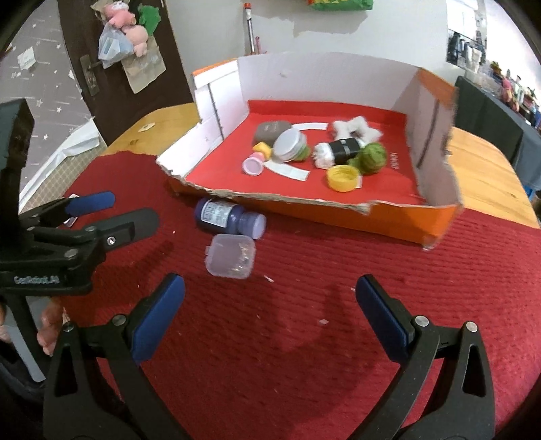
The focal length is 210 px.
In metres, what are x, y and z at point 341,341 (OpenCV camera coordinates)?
(0.047, 0.081, 0.111)

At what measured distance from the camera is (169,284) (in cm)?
9.1

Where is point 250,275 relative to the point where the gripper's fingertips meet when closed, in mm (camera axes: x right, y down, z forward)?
(-15, 8, 23)

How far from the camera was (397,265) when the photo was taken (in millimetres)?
136

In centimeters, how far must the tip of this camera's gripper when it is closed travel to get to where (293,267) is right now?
2.8

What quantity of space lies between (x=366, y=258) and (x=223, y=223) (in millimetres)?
115

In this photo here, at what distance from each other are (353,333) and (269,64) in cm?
34.2

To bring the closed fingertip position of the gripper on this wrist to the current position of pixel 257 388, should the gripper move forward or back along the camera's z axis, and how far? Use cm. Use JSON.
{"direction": "back", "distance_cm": 3.0}

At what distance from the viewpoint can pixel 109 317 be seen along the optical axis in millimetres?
138

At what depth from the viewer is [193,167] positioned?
246 millimetres

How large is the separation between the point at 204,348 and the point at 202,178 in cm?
17.5

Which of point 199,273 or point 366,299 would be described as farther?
point 199,273

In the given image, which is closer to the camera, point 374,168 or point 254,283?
point 254,283

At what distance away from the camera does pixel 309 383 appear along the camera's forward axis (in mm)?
97

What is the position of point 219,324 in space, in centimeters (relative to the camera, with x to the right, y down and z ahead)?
(-3.4, 7.6, 13.1)

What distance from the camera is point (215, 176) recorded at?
0.740 ft

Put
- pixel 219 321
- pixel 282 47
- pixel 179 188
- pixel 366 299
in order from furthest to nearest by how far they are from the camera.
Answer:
pixel 282 47 > pixel 179 188 > pixel 219 321 > pixel 366 299

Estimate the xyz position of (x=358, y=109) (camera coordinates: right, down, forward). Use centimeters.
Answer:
(13.2, -15.6, 25.7)

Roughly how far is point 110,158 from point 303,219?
45.8 cm

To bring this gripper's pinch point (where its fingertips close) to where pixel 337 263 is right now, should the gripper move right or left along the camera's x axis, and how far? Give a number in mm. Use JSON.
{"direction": "right", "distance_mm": 51}

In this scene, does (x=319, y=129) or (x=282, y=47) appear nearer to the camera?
(x=319, y=129)

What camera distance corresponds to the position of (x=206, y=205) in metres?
0.169

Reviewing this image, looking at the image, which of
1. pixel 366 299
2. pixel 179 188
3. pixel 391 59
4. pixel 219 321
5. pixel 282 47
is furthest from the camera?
pixel 282 47

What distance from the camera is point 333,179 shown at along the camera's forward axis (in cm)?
18.8

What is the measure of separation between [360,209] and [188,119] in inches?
16.44

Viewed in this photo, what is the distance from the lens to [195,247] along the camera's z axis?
6.92 inches

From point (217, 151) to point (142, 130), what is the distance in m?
0.333
